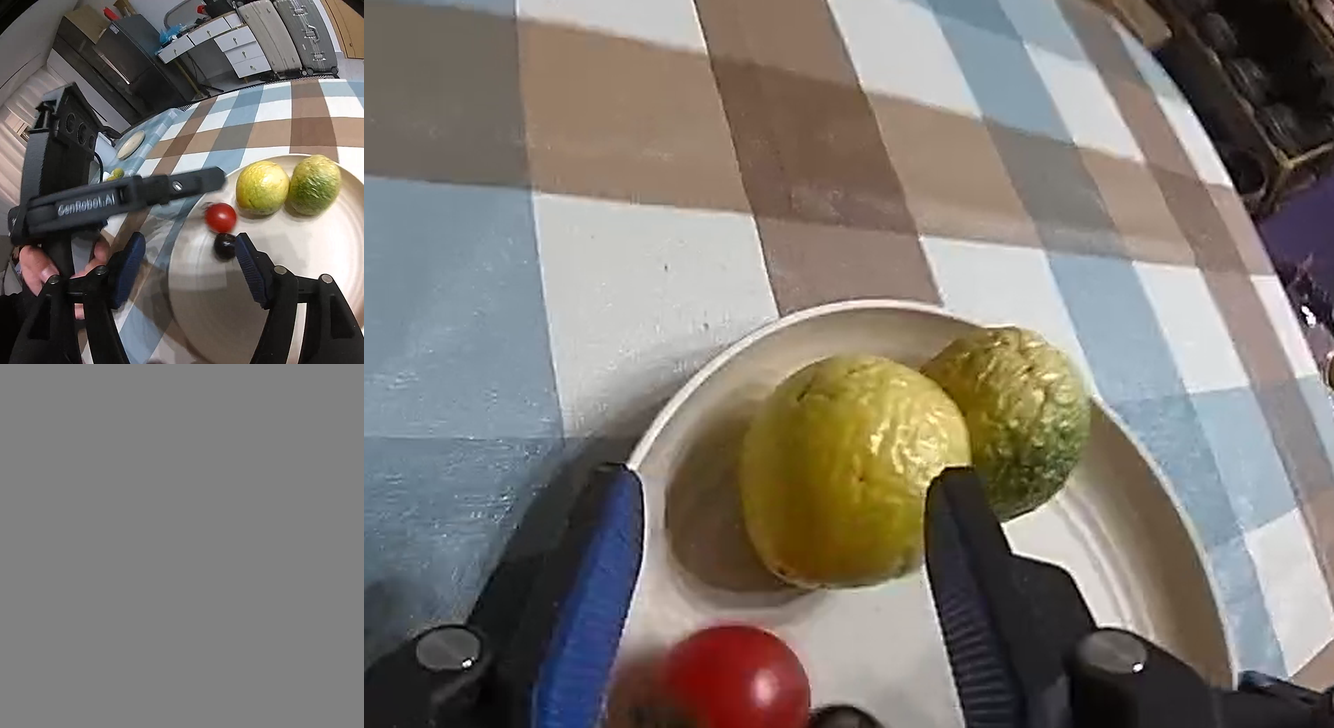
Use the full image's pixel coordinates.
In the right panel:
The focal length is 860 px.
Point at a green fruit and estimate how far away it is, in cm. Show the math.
Pixel: (1018, 417)
Endpoints: (980, 329), (1061, 489)
Size in the image = √((1061 - 980)² + (489 - 329)²) = 179 px
True size ≈ 5.0 cm
Distance = focal length × true size / size in the image = 860 × 5.0 / 179 = 24.0 cm
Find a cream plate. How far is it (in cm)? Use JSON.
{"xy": [1129, 550], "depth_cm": 27.2}
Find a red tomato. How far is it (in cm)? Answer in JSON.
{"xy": [735, 696], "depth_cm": 15.4}
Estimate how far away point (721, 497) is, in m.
0.210
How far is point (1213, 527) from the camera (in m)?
0.334
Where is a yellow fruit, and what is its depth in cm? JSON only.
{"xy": [850, 494], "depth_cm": 18.0}
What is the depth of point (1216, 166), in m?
0.563
